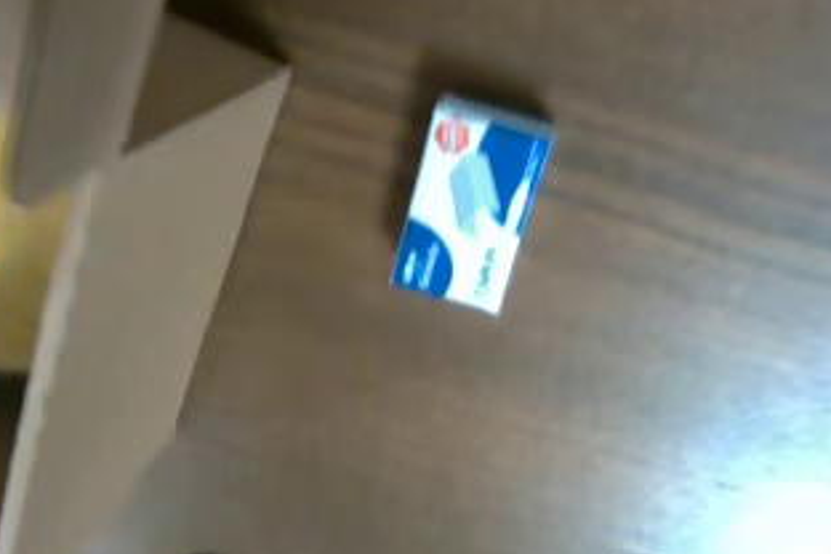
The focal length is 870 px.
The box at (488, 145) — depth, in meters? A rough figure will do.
0.22 meters
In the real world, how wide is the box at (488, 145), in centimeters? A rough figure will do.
3 centimeters
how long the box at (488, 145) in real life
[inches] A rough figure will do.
2 inches
